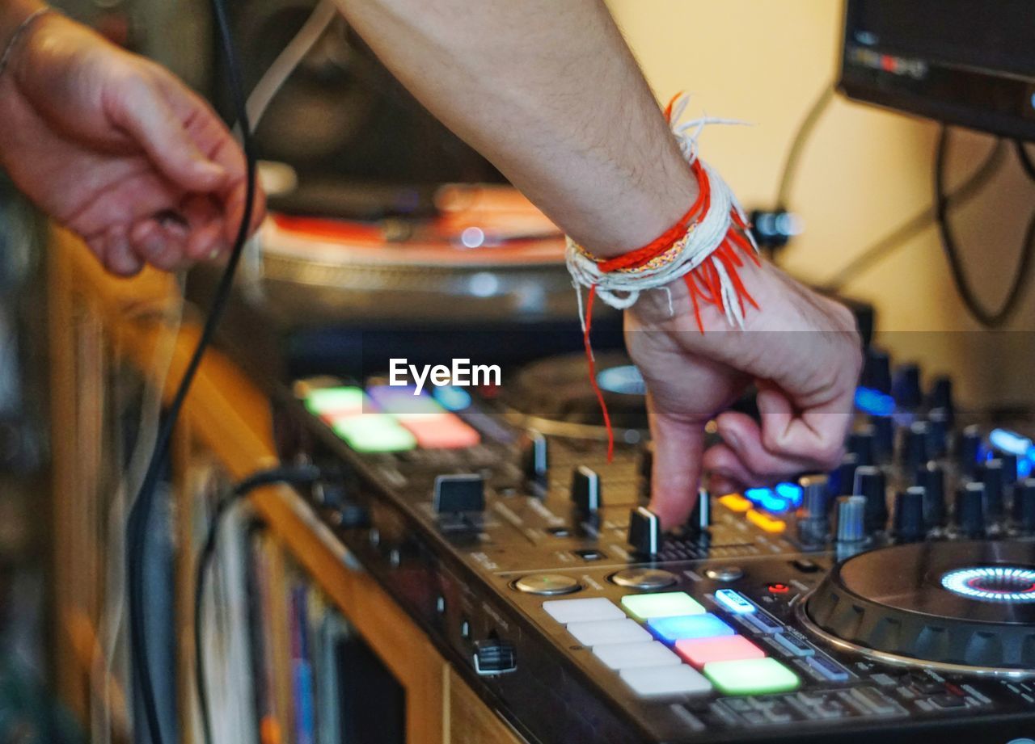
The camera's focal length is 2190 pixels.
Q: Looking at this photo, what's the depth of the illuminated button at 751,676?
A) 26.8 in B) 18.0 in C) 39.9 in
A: A
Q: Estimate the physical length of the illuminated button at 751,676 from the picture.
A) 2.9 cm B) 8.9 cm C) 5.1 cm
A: A
